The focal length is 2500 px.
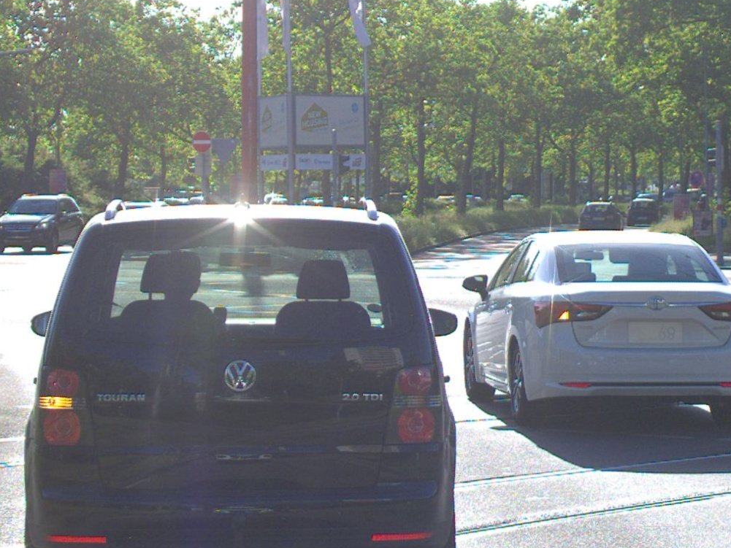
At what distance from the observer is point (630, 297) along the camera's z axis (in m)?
17.9

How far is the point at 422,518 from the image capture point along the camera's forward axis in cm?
915

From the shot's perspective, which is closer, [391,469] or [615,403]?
[391,469]

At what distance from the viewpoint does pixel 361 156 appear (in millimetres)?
65486

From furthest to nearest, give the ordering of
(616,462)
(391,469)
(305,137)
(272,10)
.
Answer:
1. (305,137)
2. (272,10)
3. (616,462)
4. (391,469)

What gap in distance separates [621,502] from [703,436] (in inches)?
155

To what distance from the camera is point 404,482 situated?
9196 mm

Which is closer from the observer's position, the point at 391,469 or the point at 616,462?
the point at 391,469

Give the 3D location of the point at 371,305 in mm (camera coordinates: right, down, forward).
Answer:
(22, 116, 9269)

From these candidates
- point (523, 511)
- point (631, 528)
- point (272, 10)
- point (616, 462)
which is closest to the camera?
point (631, 528)

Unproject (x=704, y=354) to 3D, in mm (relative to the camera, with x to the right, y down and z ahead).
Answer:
(2399, 566, 17688)

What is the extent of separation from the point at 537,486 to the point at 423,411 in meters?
6.23

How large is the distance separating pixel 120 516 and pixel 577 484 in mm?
6709

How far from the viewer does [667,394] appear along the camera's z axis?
57.7 ft

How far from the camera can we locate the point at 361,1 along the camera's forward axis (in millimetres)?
77501

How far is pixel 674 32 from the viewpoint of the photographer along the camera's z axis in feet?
254

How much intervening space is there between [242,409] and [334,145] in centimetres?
6387

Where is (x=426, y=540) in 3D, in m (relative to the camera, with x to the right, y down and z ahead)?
(0.22, 0.97, 9.18)

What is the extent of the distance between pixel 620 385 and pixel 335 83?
61.0 m

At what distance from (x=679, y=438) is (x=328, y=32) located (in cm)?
6220

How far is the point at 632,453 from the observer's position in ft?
57.2

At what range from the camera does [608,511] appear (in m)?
13.9

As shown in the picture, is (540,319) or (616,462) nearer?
(616,462)
